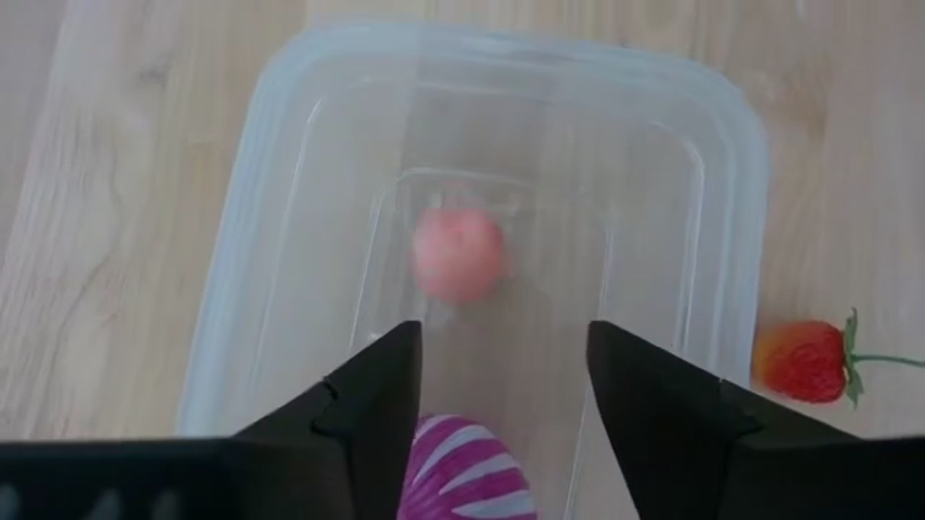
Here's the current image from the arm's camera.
**Relative to the gripper's fingertips, what are the x, y and z of the magenta white-striped ball? Camera axes x right, y down, z forward; units mm.**
(-10, 31, 0)

